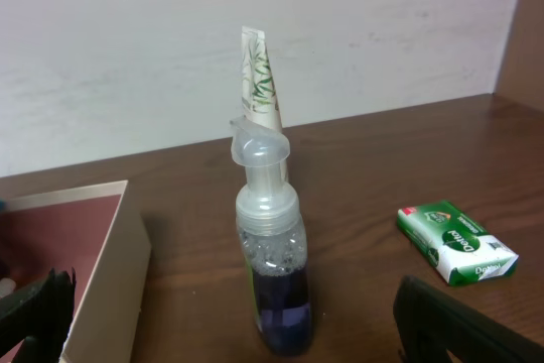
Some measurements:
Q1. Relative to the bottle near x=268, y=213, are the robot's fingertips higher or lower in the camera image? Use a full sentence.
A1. In the camera image, the robot's fingertips appear lower than the bottle near x=268, y=213.

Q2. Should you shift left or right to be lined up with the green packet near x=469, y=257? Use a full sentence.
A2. To bring the tool in line with the green packet near x=469, y=257, nudge it right.

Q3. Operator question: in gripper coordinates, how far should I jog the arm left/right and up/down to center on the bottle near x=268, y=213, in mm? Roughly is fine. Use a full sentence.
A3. It's 20 millimeters right and 27 millimeters down in the gripper's frame.

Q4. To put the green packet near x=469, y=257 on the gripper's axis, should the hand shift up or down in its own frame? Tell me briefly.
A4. It's down in the gripper's frame.

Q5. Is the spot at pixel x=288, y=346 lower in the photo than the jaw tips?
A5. Yes.

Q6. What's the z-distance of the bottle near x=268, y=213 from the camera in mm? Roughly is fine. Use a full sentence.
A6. In this image, the depth of the bottle near x=268, y=213 is roughly 193 millimeters.

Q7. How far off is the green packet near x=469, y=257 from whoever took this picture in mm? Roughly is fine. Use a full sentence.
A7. The camera is separated from the green packet near x=469, y=257 by 272 millimeters.

